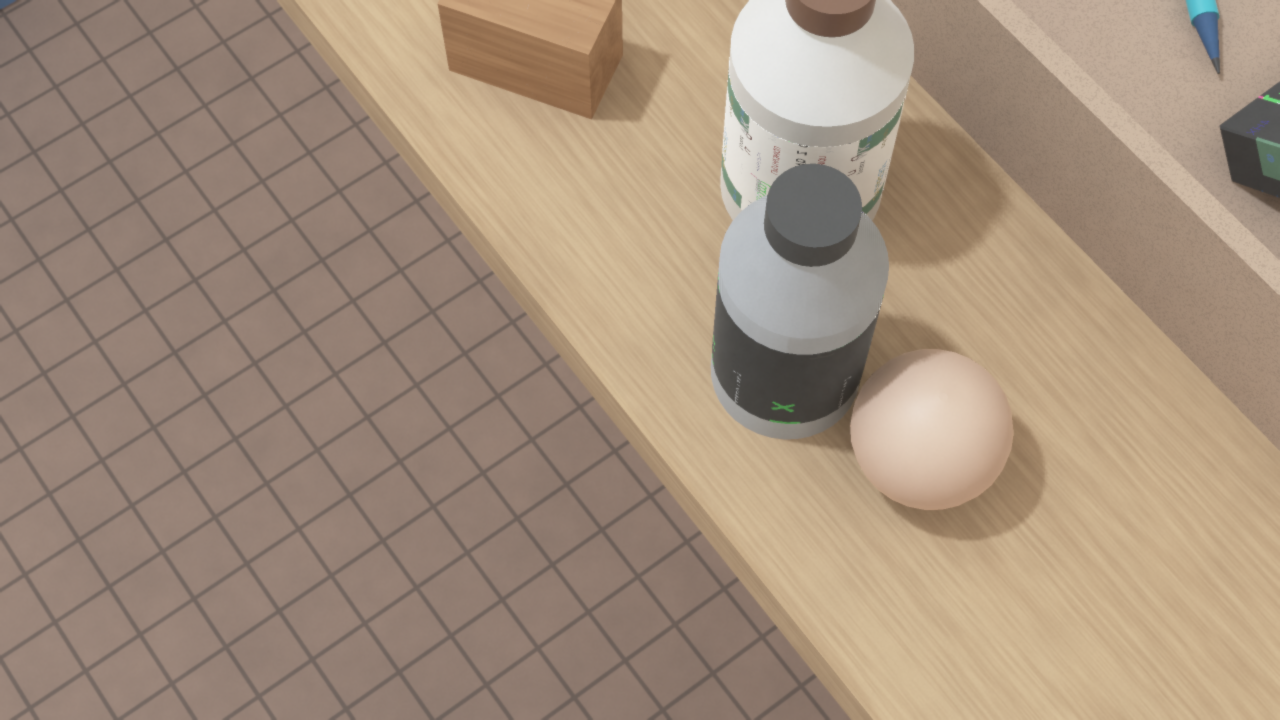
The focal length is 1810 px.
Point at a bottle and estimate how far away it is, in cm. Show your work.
Position in the image: (797, 304)
Opposite edges: (716, 293), (879, 309)
Span in the image = √((879 - 716)² + (309 - 293)²) = 164 px
True span ≈ 5.4 cm
Distance = focal length · true span / span in the image = 1810 · 5.4 / 164 = 59.6 cm
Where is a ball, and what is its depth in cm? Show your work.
Position in the image: (931, 429)
Opposite edges: (874, 372), (989, 486)
Span in the image = √((989 - 874)² + (486 - 372)²) = 162 px
True span ≈ 5.5 cm
Distance = focal length · true span / span in the image = 1810 · 5.5 / 162 = 61.5 cm
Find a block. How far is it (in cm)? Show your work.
Position in the image: (537, 47)
Opposite edges: (447, 60), (619, 60)
Span in the image = 619 - 447 = 172 px
True span ≈ 6.9 cm
Distance = focal length · true span / span in the image = 1810 · 6.9 / 172 = 72.6 cm
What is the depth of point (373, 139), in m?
1.74
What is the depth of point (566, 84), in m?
0.71
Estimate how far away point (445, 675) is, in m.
1.52
